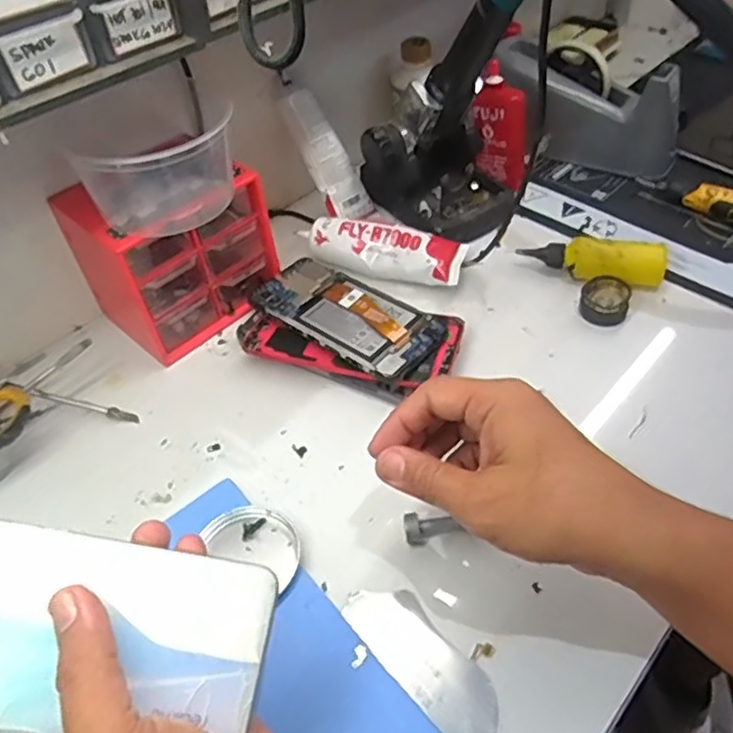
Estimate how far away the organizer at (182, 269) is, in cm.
54.4
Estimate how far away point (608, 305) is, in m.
0.542
